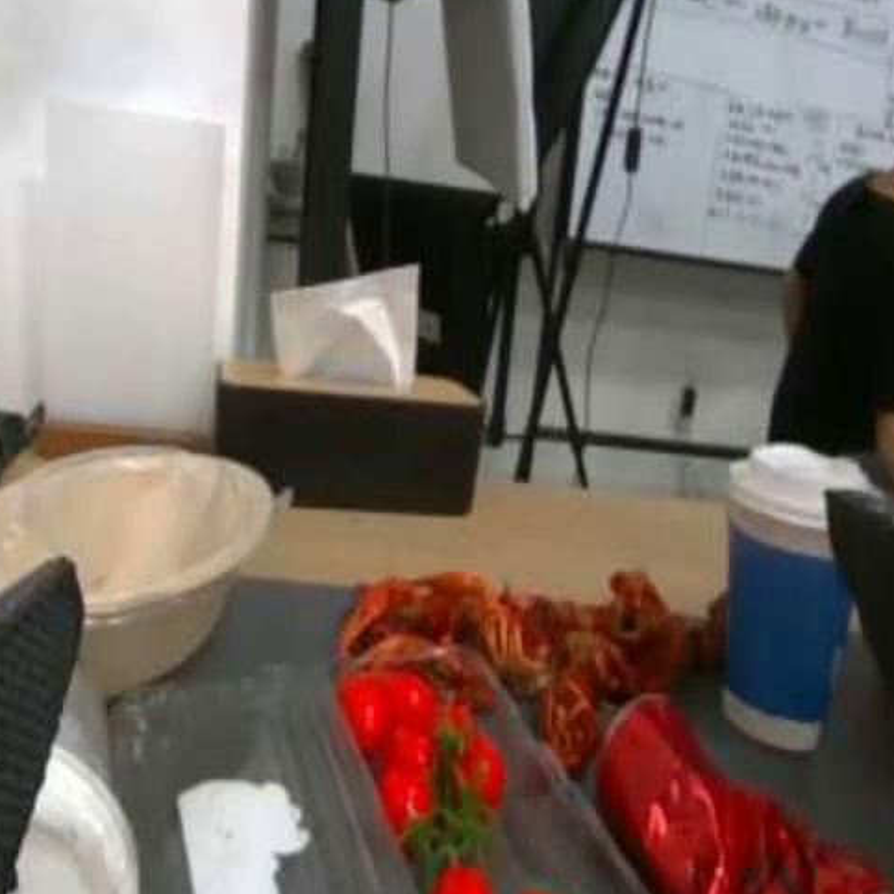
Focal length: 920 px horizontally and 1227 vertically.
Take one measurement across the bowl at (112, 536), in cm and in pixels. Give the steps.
Actual span ≈ 13.1 cm
Opposite edges: (25, 477), (221, 611)
Span in the image = √((221 − 25)² + (611 − 477)²) = 237 px
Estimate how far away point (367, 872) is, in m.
0.377
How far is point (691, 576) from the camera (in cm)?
76.8
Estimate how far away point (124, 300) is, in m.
0.773
